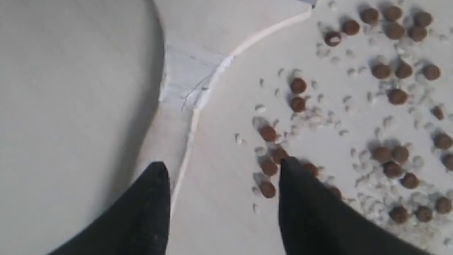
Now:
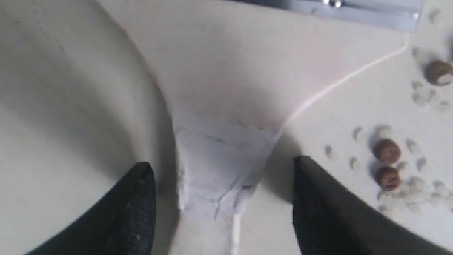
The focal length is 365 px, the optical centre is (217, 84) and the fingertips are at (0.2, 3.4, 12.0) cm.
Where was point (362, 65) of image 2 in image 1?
[282, 20]
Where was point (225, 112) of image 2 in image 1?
[198, 40]
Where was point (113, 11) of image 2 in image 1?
out of view
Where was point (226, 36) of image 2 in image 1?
out of view
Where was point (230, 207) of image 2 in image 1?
[192, 103]
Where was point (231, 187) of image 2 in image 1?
[195, 88]
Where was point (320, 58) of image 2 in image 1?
[258, 13]
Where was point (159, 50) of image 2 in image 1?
out of view
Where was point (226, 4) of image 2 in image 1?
out of view
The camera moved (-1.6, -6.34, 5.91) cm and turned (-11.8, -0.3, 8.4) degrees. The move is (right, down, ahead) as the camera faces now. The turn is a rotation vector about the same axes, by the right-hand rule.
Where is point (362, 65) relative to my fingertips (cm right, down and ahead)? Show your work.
Same point in image 1: (282, 20)
Lens distortion: small
With the camera's turn undone = (282, 20) rotated by (11.8, 0.3, -8.4) degrees = (272, -71)
Disparity in y = -71 - 65 = -136 px
Pixels from centre = -71 - 84 = -155 px
Depth = (focal length × move down - pixels from centre × move ahead) / disparity = (365 × (-6.34) - (-155) × 5.91) / (-136) = (-2314.1 - (-916.05)) / (-136) = -1398.05 / (-136) = 10.3 cm
Right of the camera = (x - centre x) × depth / focal length = (362 - 217) × 10.3 / 365 = 4.1 cm
Down from the camera = (y - centre y) × depth / focal length = (65 - 84) × 10.3 / 365 = -0.5 cm
Offset = (right, down, depth) - fingertips = (4.1, -0.5, 10.3) - (0.2, 3.4, 12.0) = (3.9, -3.9, -1.7) cm
Between the fingers? no
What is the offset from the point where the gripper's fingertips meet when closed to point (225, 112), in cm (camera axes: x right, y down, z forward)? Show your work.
Same point in image 1: (198, 40)
Lens distortion: small
With the camera's turn undone = (198, 40) rotated by (11.8, 0.3, -8.4) degrees = (187, -36)
Disparity in y = -36 - 112 = -148 px
Pixels from centre = -36 - 84 = -120 px
Depth = (focal length × move down - pixels from centre × move ahead) / disparity = (365 × (-6.34) - (-120) × 5.91) / (-148) = (-2314.1 - (-709.2)) / (-148) = -1604.9 / (-148) = 10.8 cm
Right of the camera = (x - centre x) × depth / focal length = (225 - 217) × 10.8 / 365 = 0.2 cm
Down from the camera = (y - centre y) × depth / focal length = (112 - 84) × 10.8 / 365 = 0.8 cm
Offset = (right, down, depth) - fingertips = (0.2, 0.8, 10.8) - (0.2, 3.4, 12.0) = (0.0, -2.6, -1.2) cm
Between the fingers? no
